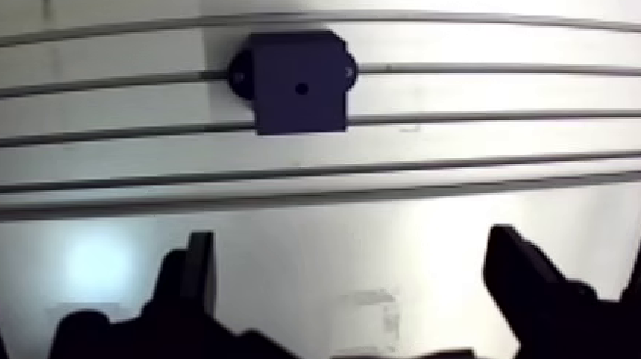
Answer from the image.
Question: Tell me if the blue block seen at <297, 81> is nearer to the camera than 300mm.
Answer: No.

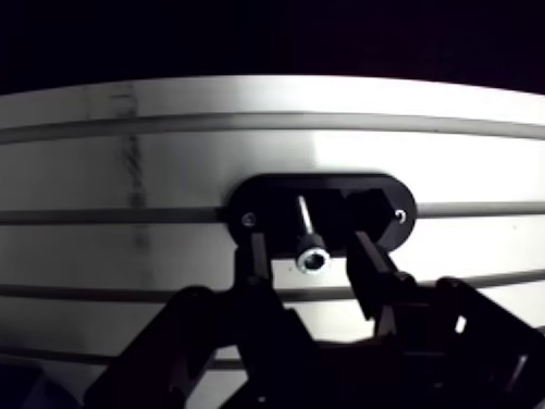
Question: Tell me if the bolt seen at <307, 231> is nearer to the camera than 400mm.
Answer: Yes.

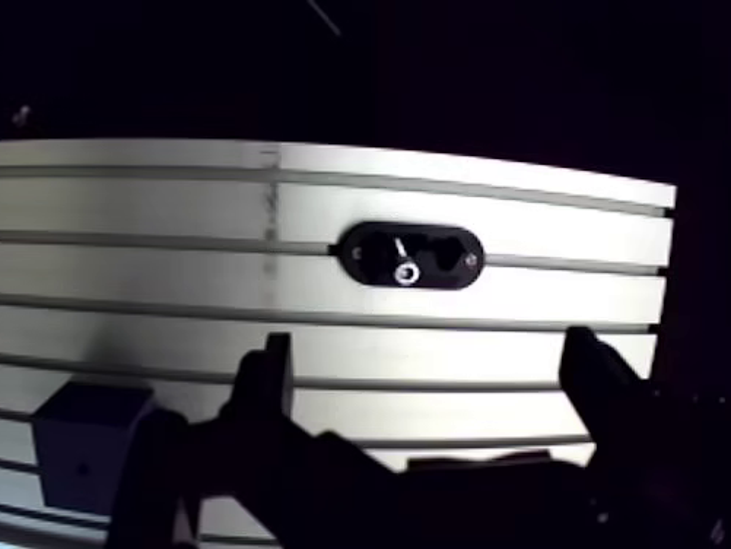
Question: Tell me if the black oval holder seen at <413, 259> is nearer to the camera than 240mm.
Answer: No.

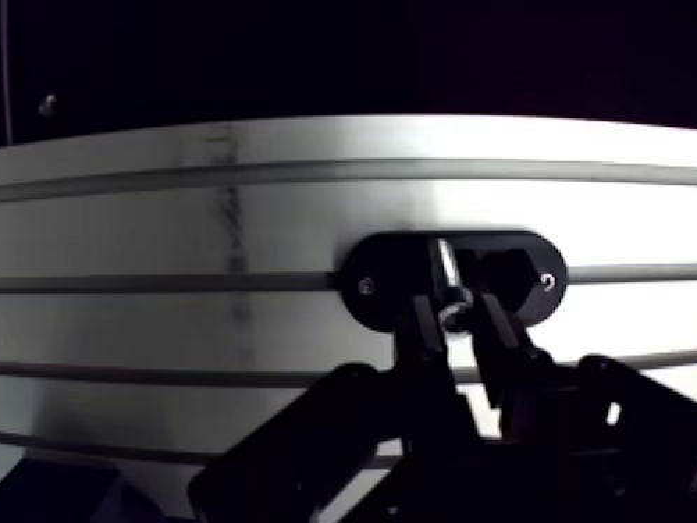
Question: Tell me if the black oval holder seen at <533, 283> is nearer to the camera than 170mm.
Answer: No.

